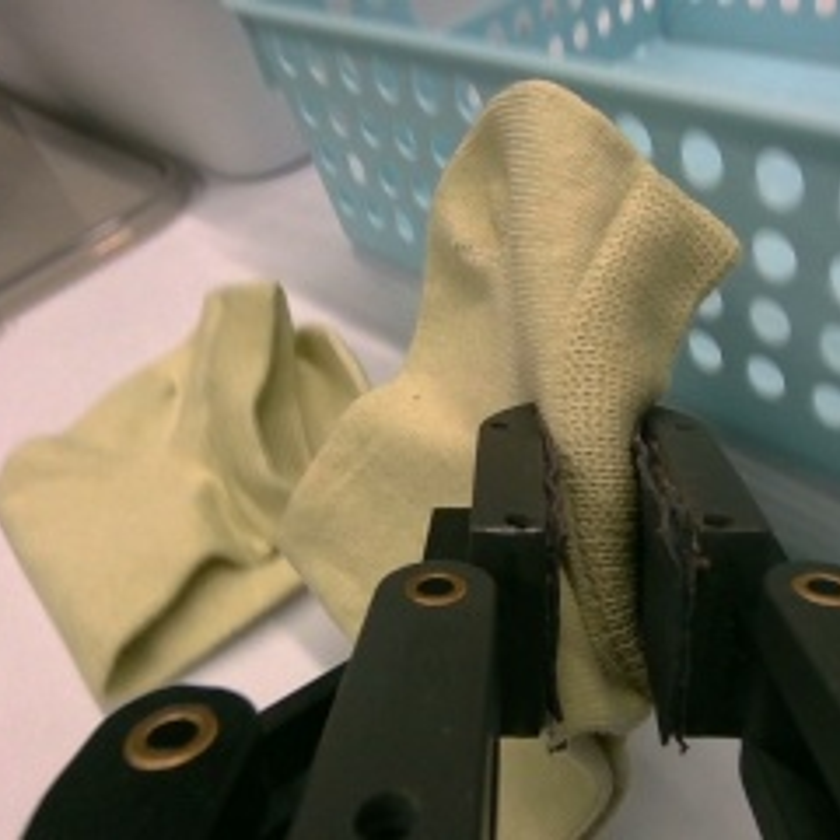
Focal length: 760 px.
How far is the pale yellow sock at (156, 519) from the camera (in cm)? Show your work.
Physical span ≈ 8.9 cm
Edges: (45, 608), (355, 361)
Apparent span = √((355 - 45)² + (608 - 361)²) = 396 px
Depth = focal length × physical span / apparent span = 760 × 8.9 / 396 = 17.1 cm
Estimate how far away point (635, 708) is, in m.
0.09
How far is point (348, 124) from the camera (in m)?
0.21
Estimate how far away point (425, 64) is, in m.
0.17
